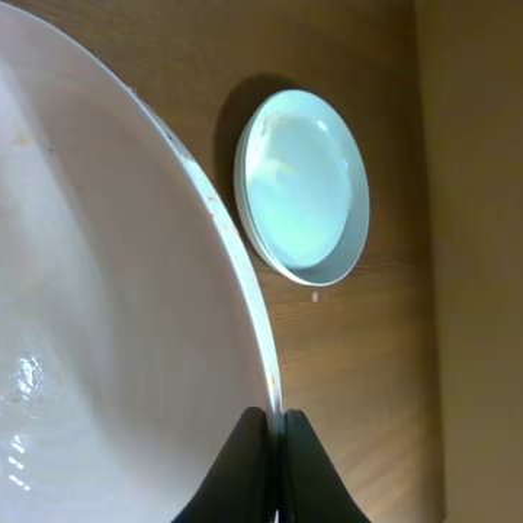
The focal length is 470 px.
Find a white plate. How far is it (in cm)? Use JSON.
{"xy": [299, 188], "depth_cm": 47.3}
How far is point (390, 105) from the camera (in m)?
0.635
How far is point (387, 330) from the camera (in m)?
0.596
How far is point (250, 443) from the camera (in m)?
0.076
